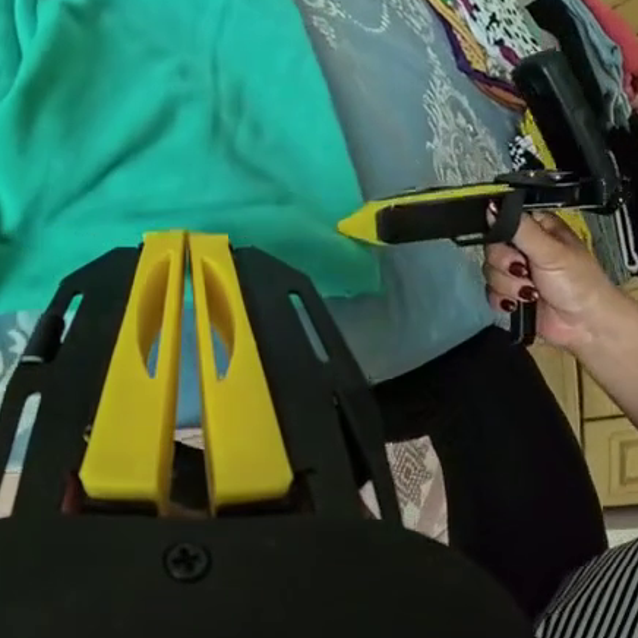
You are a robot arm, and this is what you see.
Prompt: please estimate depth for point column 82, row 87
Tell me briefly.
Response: Depth: 26.6 centimetres.

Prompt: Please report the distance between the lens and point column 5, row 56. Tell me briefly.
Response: Roughly 22.2 centimetres.

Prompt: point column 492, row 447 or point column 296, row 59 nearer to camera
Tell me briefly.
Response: Point column 296, row 59.

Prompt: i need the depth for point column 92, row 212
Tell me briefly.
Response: The camera is 26.4 centimetres from point column 92, row 212.

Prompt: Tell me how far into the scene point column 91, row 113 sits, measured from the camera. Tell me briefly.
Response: Its depth is about 27.0 centimetres.

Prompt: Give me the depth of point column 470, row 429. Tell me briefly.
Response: About 73.5 centimetres.

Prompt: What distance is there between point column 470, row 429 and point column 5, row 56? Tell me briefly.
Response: About 84.4 centimetres.

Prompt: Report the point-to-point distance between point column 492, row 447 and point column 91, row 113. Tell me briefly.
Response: About 74.7 centimetres apart.

